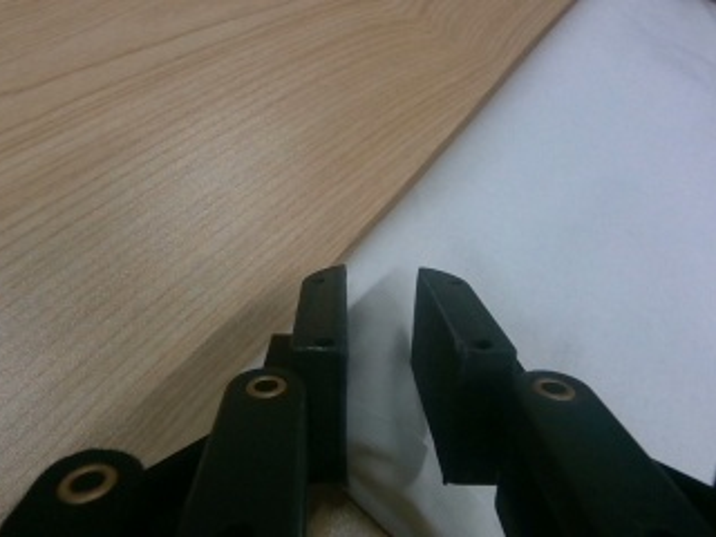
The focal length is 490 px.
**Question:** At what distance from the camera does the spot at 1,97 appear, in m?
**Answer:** ~0.112 m

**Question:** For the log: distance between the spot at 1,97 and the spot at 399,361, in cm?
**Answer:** ~11.3 cm

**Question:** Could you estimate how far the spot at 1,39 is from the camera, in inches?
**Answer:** ~4.7 in

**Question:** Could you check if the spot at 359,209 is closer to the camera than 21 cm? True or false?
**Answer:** true

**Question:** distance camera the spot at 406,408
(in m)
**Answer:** ~0.096 m

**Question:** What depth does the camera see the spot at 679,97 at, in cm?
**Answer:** ~22.8 cm

